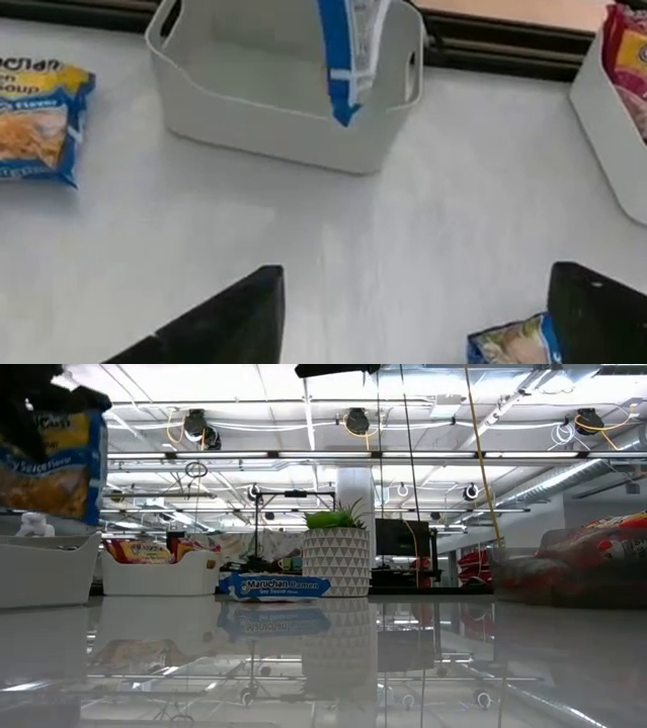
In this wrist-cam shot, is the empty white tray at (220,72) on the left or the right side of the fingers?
left
